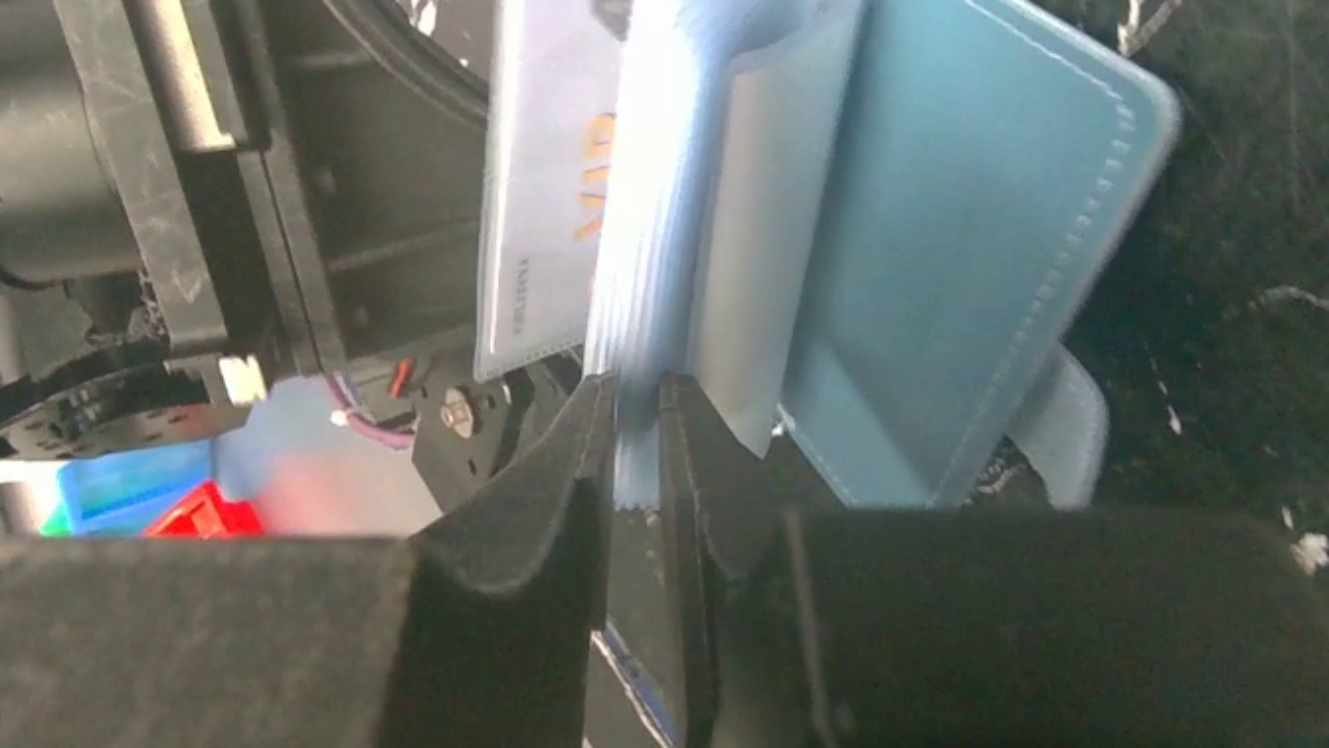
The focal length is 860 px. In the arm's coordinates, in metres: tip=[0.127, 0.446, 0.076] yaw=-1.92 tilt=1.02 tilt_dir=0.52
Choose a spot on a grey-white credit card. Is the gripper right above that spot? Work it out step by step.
Grey-white credit card: at (552, 155)
Spot straight below the gripper: (772, 329)
Gap right in the image ≈ -0.019 m
Gap up in the image ≈ 0.037 m
Image right, in the arm's axes = (cos(yaw), sin(yaw)) = (cos(-1.92), sin(-1.92)) = (-0.342, -0.940)
Image up, in the arm's axes = (-sin(yaw), cos(yaw)) = (0.940, -0.342)
Move = gap right * image right + gap up * image up = -0.019 * (-0.342, -0.940) + 0.037 * (0.940, -0.342) = (0.041, 0.005) m
Target = tip + move = (0.127, 0.446) + (0.041, 0.005) = (0.168, 0.451) m
Distance to move = sqrt(0.041^2 + 0.005^2) = 0.041 m
Lined up (within 0.02 m)? 0.041 >= 0.02, so no
